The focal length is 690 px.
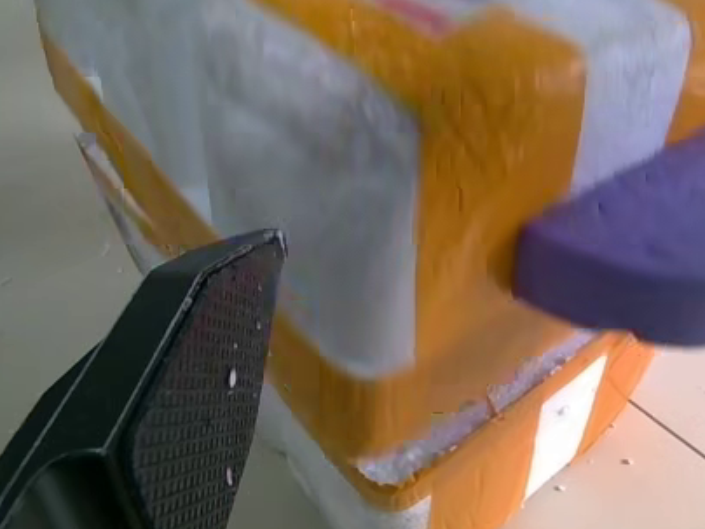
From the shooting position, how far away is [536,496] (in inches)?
11.50

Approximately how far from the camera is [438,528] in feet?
0.76

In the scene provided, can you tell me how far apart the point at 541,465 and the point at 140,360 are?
0.24 m

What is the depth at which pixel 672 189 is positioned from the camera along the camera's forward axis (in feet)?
0.45

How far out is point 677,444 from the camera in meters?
0.30

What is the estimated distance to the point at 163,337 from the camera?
0.229 ft

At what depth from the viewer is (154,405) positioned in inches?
2.55

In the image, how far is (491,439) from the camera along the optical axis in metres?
0.21

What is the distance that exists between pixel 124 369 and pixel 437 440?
142 millimetres

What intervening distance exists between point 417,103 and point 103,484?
7.0 cm

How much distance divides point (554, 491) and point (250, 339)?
9.55 inches

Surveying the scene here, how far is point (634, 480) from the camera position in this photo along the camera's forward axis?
0.29m

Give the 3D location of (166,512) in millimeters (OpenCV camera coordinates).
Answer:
(-17, 23, 67)

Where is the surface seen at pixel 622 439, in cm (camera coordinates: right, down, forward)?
(12.3, 8.0, 30.9)

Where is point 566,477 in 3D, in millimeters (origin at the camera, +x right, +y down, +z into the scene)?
(93, 93, 298)

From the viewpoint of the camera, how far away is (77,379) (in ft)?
0.22

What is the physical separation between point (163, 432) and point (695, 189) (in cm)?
11.8
